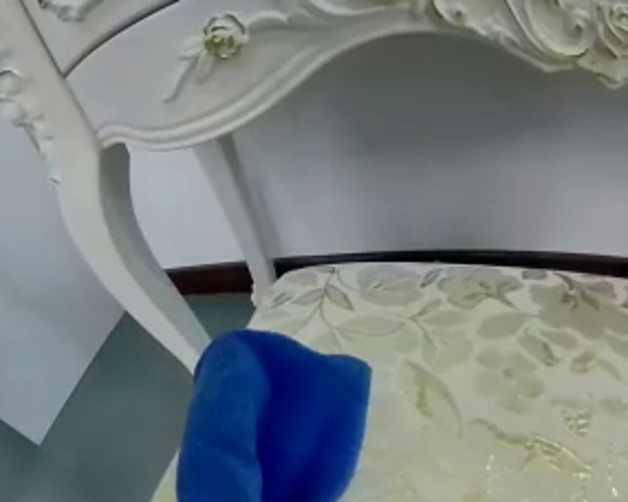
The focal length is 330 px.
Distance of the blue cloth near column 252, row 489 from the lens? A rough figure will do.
Depth: 77 mm.
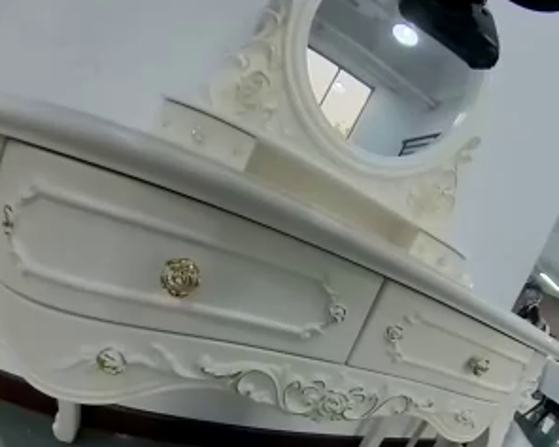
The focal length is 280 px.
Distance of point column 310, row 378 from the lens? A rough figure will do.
Depth: 294 mm.
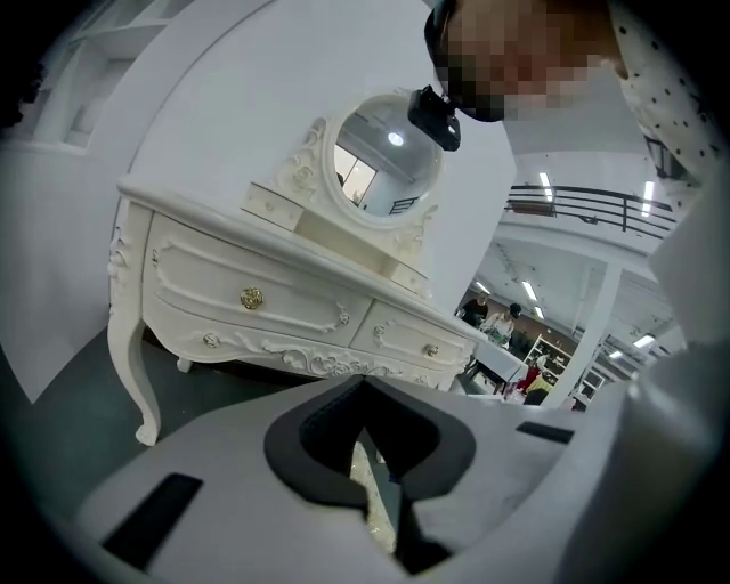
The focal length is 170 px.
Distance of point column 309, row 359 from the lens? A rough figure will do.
Depth: 310 mm.
